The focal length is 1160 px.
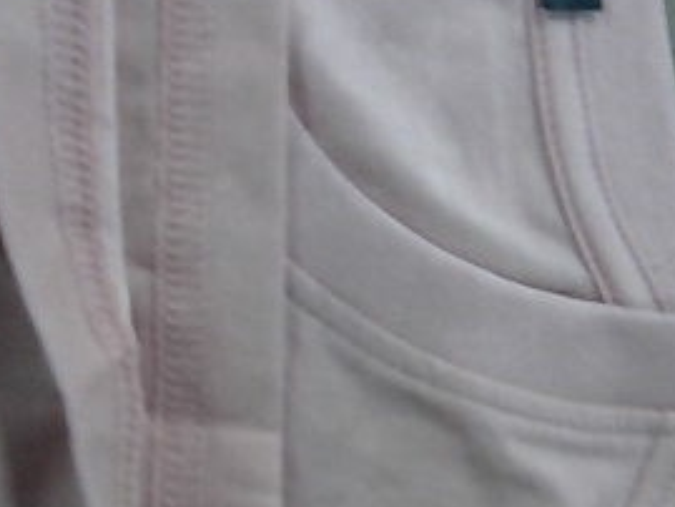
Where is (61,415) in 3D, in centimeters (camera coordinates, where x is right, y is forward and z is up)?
(-4.3, 17.8, -2.5)

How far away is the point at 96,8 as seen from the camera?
18.3 cm

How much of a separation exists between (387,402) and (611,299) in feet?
0.136

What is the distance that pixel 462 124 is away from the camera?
193mm

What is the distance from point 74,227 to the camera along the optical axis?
0.591 feet

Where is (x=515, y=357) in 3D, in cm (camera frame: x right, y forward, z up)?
(2.9, 19.0, -1.7)

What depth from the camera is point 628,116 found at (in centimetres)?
19.8

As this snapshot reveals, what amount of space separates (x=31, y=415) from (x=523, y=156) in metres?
0.090

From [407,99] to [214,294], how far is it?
4.5 cm

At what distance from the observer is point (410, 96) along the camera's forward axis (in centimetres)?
19.2

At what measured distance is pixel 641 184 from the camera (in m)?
0.197

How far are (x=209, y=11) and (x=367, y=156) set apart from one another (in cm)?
3.4

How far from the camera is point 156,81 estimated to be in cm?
18.4

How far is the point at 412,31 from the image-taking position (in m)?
0.193

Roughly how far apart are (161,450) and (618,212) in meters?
0.085

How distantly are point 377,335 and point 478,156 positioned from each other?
34mm

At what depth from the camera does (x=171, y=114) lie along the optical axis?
0.184 m

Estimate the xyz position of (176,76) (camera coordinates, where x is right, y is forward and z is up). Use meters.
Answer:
(-0.026, 0.184, 0.028)
